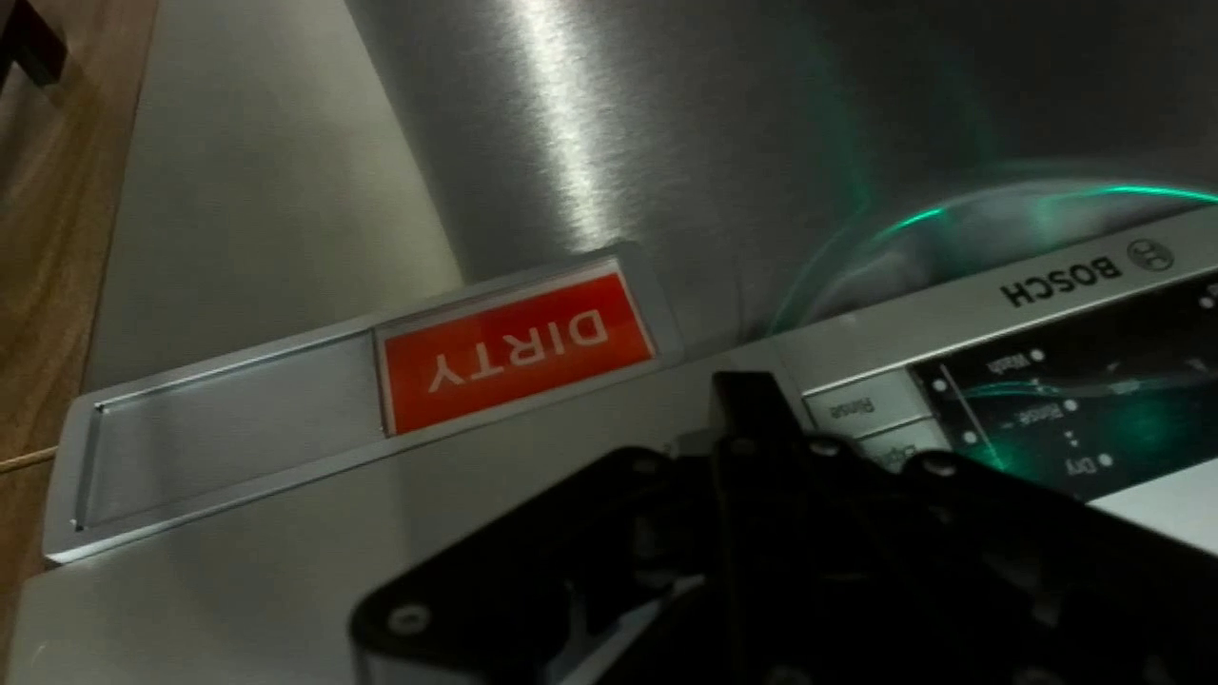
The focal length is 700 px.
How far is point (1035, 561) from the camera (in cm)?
10.9
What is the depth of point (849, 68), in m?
0.279
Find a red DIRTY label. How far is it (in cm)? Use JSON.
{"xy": [515, 353], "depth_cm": 20.5}
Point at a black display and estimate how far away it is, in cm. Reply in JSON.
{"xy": [1094, 400], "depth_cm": 17.8}
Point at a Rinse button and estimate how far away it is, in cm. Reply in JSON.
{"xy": [862, 401], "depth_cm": 17.9}
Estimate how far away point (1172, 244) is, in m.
0.198
